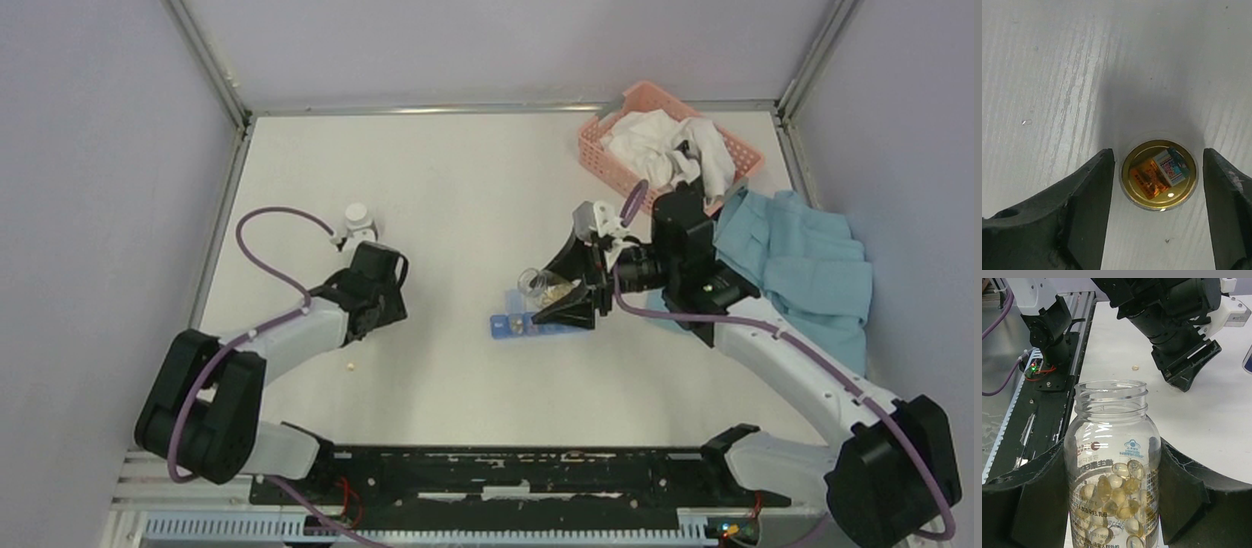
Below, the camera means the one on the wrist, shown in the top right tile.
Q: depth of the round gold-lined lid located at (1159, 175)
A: 0.147 metres
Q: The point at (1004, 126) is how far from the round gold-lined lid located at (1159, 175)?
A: 0.083 metres
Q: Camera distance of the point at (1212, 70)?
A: 0.142 metres
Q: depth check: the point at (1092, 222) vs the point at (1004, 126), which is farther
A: The point at (1004, 126)
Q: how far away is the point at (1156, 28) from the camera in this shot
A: 0.139 metres
